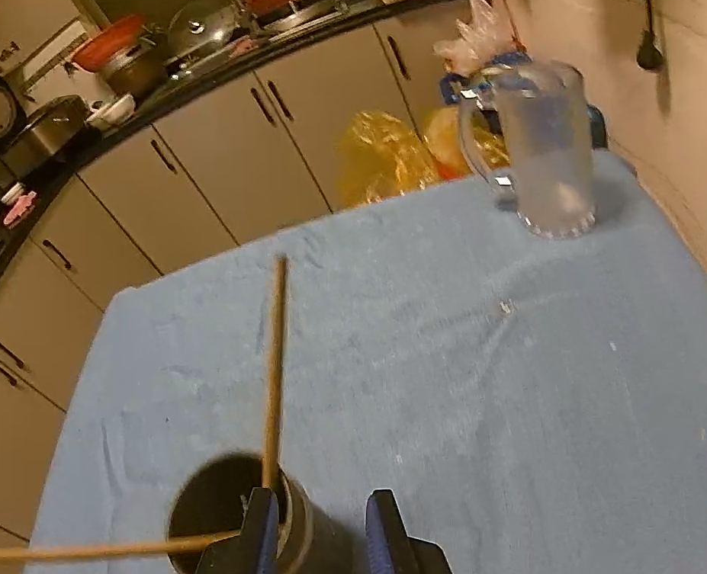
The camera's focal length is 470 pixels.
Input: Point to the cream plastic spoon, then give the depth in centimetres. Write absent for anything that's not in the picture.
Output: absent
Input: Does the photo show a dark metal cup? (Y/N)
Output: Y
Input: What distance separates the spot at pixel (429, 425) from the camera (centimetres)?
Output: It's 32.4cm away.
